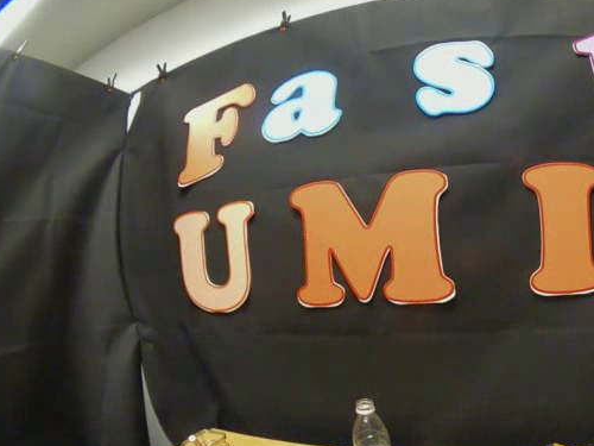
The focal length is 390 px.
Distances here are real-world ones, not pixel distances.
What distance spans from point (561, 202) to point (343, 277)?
48.9 cm

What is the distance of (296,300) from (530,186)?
0.579 metres

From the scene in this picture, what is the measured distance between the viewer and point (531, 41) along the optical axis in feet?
2.181

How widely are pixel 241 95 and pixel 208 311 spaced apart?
0.663m

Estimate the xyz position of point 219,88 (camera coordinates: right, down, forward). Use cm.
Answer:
(-27.3, -46.1, 108.7)

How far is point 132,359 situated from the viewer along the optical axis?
98.9 centimetres

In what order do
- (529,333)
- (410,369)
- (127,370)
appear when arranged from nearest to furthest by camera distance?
(529,333)
(410,369)
(127,370)

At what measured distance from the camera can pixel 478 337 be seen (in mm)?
645

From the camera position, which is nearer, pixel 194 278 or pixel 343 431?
pixel 343 431

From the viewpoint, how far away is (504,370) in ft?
1.992

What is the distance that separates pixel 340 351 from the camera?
0.791 metres

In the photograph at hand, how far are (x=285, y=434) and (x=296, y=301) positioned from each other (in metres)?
0.407

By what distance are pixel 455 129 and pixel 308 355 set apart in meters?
0.654

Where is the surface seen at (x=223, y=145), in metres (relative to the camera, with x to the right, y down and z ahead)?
(-0.216, -0.242, 1.030)

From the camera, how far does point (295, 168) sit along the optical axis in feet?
2.952

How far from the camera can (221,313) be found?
3.178 feet

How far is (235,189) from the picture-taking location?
3.222 feet

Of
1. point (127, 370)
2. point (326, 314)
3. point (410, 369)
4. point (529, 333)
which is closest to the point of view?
point (529, 333)

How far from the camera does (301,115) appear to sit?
917 millimetres

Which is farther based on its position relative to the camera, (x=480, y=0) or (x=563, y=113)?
(x=480, y=0)

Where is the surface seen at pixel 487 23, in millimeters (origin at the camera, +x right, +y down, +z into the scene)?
(385, -579, 724)

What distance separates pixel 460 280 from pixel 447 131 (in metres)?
0.356
